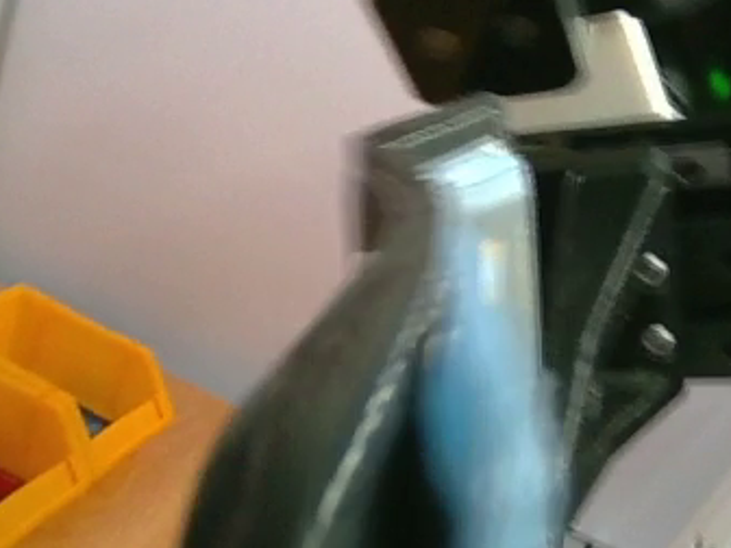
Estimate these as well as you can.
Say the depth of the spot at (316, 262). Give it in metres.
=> 0.860 metres.
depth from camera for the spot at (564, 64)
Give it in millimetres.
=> 185 millimetres.
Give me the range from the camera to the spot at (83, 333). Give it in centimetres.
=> 76.5 centimetres.
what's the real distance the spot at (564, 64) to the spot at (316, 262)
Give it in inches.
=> 26.9 inches.
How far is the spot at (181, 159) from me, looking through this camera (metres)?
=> 0.873 metres.
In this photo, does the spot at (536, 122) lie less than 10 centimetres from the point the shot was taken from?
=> No.
